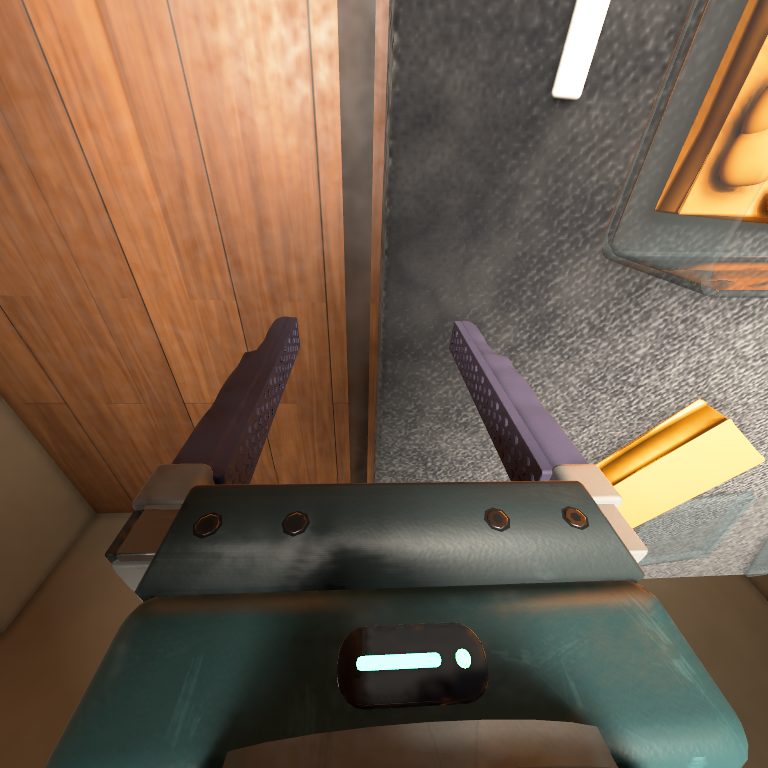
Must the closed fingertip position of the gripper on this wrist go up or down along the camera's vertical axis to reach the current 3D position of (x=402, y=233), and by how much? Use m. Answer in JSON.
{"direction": "up", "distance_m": 0.082}

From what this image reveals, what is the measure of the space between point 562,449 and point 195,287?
1104 millimetres

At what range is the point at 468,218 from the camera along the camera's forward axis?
22.2 centimetres

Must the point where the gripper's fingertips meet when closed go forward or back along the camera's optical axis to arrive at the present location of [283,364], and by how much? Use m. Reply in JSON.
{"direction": "back", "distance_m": 0.035}

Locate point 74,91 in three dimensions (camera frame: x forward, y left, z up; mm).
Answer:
(693, 688, 650)

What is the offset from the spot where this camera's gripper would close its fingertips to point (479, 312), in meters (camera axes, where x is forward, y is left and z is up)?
(0.096, -0.084, 0.033)

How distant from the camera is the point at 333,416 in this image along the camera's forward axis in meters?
1.261

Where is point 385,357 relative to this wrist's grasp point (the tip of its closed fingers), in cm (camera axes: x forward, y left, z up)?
(11.7, -0.5, -0.3)

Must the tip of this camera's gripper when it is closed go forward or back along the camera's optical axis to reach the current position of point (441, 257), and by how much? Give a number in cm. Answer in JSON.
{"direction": "forward", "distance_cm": 7.0}

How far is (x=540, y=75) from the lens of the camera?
181 millimetres

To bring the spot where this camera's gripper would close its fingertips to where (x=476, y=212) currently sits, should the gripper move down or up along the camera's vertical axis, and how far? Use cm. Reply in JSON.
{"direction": "up", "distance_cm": 9.4}

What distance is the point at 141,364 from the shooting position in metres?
1.082

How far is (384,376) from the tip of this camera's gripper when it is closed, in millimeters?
130

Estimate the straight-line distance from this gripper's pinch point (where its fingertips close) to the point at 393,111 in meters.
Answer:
0.140

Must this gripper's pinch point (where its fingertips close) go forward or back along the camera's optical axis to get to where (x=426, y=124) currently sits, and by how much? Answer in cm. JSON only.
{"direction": "forward", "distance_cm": 2.5}

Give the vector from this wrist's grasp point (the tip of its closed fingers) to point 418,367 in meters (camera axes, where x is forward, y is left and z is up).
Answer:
(0.124, -0.036, -0.012)

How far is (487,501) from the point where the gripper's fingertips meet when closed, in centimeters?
11.9

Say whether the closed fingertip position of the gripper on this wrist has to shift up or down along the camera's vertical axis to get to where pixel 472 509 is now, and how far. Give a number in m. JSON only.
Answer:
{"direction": "down", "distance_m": 0.051}

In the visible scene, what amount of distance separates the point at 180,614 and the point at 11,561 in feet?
6.103

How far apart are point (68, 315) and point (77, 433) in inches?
21.29
